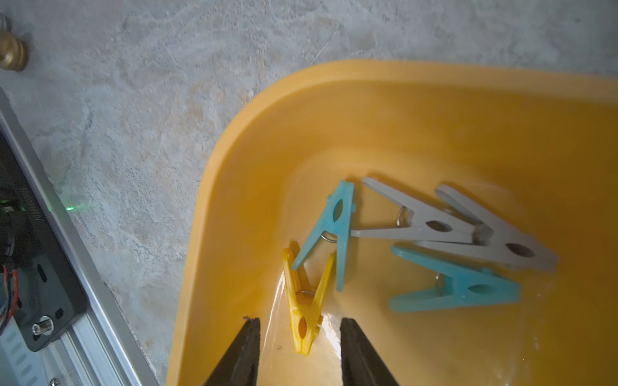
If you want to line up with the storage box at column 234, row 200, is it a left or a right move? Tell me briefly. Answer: Left for the storage box at column 234, row 200.
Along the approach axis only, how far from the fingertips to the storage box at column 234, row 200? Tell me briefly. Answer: The storage box at column 234, row 200: 2.0 cm.
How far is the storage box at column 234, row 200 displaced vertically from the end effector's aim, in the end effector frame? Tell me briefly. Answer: Roughly 4.8 cm up.
